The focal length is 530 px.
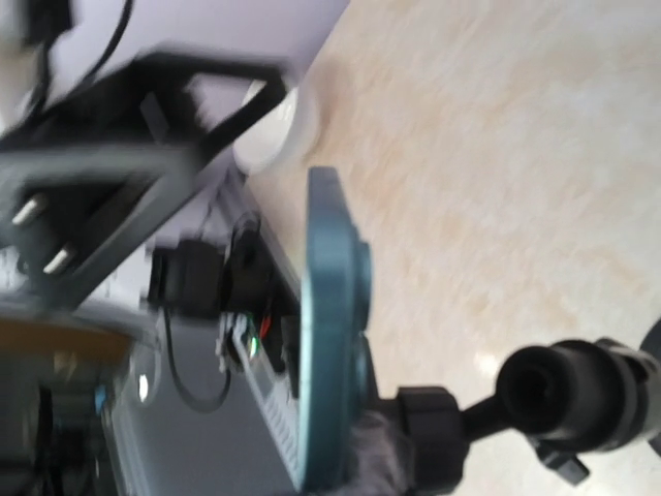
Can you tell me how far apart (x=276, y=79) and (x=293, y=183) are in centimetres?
39.2

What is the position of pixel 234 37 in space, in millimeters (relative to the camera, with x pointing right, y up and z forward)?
(-114, 265, 631)

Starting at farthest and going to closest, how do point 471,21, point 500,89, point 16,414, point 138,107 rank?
point 16,414
point 471,21
point 500,89
point 138,107

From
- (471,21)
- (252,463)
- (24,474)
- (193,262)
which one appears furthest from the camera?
(24,474)

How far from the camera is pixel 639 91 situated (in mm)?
333

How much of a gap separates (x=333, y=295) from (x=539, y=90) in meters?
0.386

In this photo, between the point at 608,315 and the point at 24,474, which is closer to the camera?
the point at 608,315

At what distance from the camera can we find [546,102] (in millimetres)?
390

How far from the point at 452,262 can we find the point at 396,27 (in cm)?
27.2

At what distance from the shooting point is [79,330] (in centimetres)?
159.0

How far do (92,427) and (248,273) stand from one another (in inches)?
115.27

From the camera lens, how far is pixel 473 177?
433mm

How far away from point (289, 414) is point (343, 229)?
0.504 meters

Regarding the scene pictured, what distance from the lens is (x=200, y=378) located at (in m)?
0.704

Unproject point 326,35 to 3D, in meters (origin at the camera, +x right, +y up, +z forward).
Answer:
(0.002, 0.288, 0.685)

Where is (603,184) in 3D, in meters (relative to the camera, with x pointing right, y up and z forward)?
(0.196, 0.045, 0.345)

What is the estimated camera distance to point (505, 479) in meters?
0.359

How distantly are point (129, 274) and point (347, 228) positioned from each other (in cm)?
46.0

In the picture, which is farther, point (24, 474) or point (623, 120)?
point (24, 474)

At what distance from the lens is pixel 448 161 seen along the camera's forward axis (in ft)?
1.495

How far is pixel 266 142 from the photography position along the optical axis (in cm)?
62.3

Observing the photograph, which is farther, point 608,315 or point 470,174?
point 470,174

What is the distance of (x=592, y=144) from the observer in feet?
1.167
